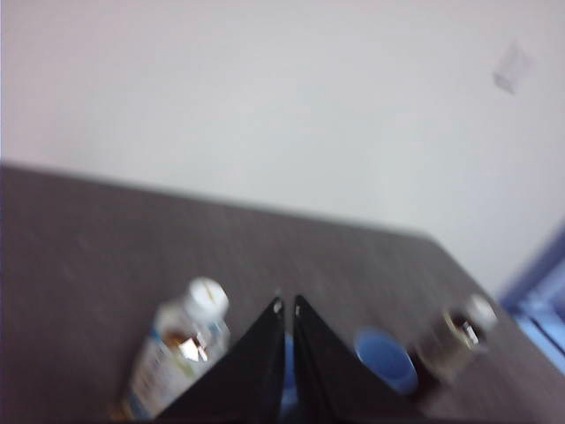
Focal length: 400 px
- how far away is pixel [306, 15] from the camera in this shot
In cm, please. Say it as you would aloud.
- Sixty-nine centimetres.
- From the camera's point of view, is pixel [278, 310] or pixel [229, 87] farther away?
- Pixel [229, 87].
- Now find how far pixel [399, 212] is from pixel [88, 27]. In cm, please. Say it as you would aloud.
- Eighty-two centimetres.
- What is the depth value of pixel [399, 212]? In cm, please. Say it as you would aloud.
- One hundred nine centimetres.
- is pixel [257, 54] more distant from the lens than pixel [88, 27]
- Yes.
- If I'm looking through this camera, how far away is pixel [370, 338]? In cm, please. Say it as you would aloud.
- Fifty-three centimetres.
